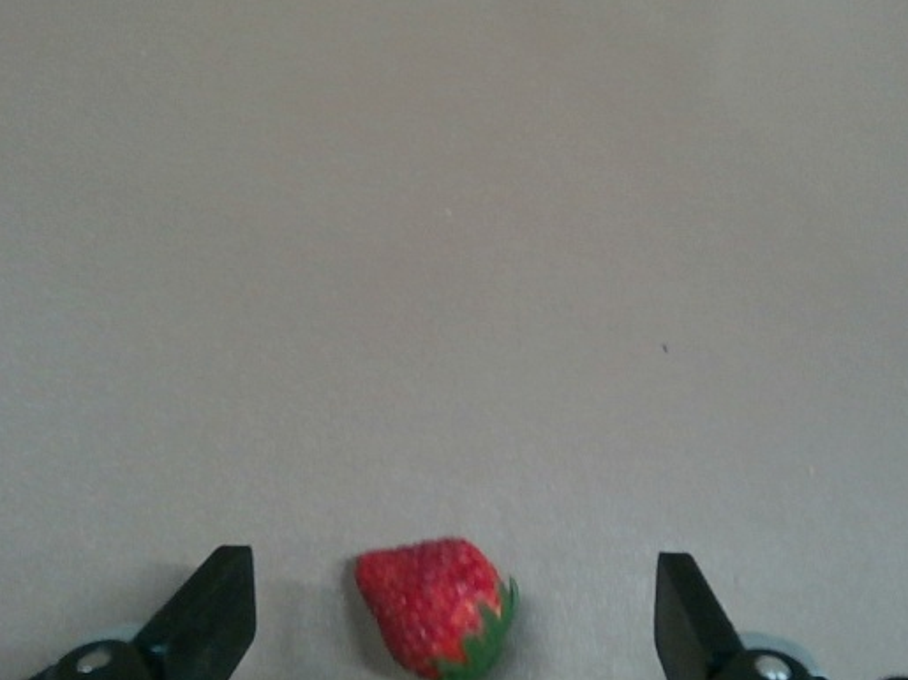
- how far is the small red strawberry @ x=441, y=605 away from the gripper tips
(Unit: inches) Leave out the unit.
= 0.7
